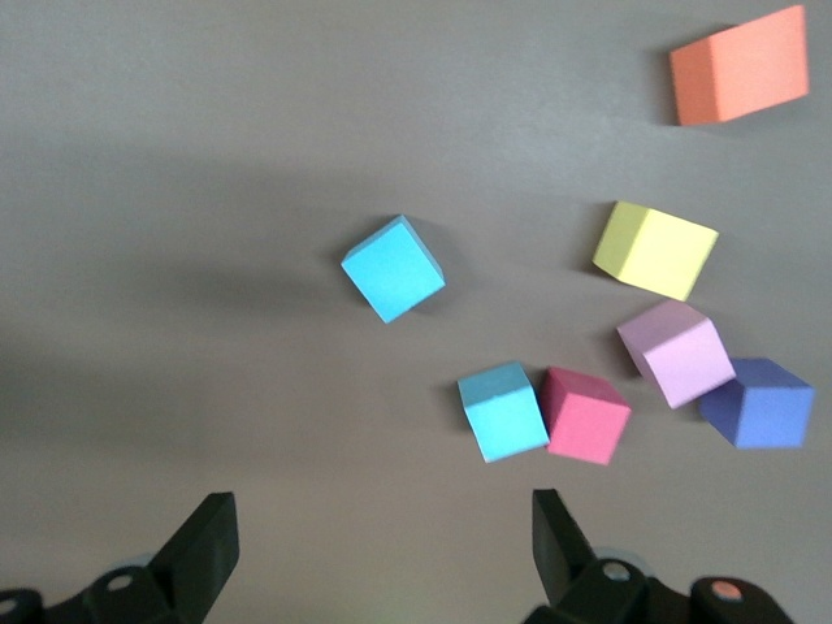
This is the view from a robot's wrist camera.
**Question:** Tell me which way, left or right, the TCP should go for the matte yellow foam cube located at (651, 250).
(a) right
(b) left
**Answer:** (a) right

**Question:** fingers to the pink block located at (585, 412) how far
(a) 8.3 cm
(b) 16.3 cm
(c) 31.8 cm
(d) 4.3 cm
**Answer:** (c) 31.8 cm

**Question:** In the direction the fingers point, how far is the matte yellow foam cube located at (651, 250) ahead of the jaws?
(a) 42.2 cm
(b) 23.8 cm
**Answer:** (b) 23.8 cm

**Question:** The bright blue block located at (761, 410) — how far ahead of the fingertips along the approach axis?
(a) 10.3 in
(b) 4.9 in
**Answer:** (a) 10.3 in

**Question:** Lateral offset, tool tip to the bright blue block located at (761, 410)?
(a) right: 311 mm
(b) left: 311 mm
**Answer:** (a) right: 311 mm

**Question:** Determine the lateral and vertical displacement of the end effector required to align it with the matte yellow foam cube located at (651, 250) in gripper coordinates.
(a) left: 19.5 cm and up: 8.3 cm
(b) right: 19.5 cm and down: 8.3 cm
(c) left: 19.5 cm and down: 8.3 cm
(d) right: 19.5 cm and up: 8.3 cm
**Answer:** (d) right: 19.5 cm and up: 8.3 cm

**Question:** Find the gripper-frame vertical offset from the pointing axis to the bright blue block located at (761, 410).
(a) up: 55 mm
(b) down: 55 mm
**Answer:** (b) down: 55 mm

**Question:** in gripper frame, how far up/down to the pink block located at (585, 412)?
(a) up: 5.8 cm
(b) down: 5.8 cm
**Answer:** (b) down: 5.8 cm

